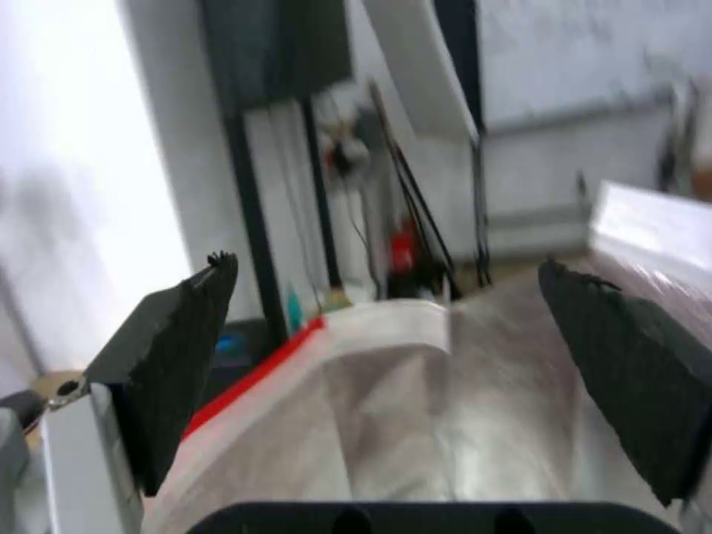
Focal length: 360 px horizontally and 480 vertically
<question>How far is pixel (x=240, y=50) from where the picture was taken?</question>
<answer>74.1 cm</answer>
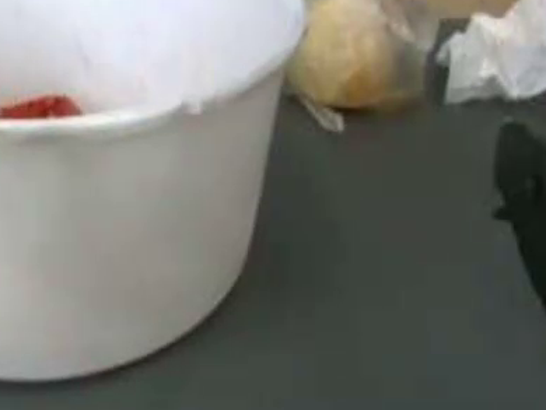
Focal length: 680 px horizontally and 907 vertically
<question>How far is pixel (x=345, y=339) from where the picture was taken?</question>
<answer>29.0 cm</answer>
